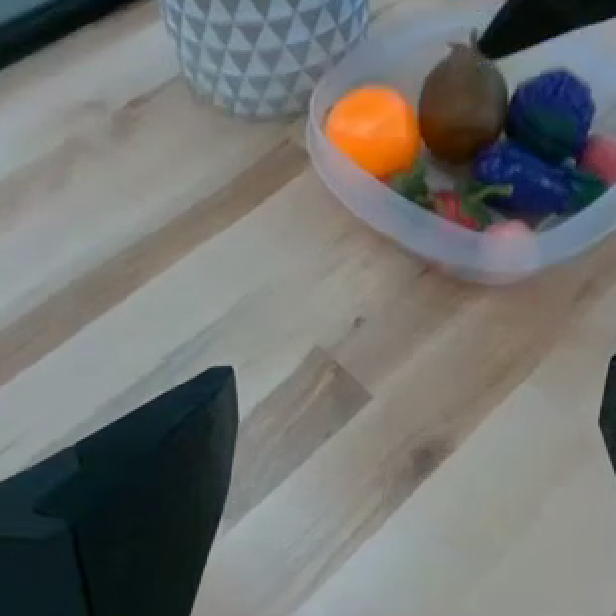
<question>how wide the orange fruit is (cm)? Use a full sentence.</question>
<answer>The breadth of the orange fruit is about 5.0 cm.</answer>
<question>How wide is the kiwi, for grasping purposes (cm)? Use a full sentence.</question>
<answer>Measured across, the kiwi comes to 5.2 cm.</answer>
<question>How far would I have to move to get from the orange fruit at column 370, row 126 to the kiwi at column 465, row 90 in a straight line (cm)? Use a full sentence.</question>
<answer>The direct distance between the orange fruit at column 370, row 126 and the kiwi at column 465, row 90 works out to 5.8 cm.</answer>
